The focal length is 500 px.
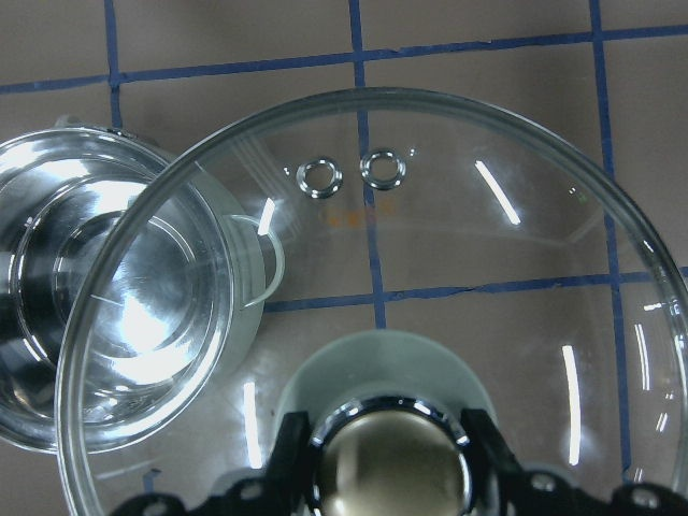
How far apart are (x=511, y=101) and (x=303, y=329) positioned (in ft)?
0.992

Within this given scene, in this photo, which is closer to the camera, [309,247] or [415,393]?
[415,393]

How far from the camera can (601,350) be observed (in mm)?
492

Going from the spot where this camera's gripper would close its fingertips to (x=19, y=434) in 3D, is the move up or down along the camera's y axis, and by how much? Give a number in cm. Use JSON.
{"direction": "down", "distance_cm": 7.3}

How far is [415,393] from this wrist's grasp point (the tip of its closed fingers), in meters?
0.032

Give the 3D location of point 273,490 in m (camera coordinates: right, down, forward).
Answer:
(-0.017, 0.053, 0.114)

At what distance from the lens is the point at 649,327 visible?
1.608 feet

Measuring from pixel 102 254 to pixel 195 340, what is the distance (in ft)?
0.764

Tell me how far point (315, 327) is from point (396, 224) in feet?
0.423

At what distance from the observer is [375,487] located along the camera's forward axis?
12.5cm

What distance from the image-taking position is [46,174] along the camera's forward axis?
39.8cm

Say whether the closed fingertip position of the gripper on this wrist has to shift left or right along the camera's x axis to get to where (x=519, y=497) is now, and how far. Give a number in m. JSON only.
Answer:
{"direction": "right", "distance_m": 0.024}

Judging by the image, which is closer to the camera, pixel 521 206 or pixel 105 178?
pixel 105 178

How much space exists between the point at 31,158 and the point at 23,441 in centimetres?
21.0

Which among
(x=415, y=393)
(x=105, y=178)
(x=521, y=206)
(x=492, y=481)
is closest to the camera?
(x=492, y=481)

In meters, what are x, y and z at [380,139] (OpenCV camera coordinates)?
(0.029, -0.102, 0.427)

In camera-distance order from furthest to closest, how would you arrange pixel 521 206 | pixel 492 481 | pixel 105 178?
pixel 521 206 > pixel 105 178 > pixel 492 481

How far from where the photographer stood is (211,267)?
1.293 ft

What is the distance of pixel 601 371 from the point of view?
0.492 m

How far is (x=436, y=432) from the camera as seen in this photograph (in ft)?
0.418

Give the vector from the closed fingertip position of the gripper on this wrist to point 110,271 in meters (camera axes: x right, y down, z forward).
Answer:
(-0.103, -0.052, 0.033)

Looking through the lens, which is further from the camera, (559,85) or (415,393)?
(559,85)

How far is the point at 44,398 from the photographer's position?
1.332 ft

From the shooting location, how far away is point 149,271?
15.40 inches

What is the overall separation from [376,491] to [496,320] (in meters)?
0.393

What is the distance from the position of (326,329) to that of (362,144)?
0.182 meters

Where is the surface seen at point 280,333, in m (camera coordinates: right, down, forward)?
(-0.065, 0.075, 0.494)
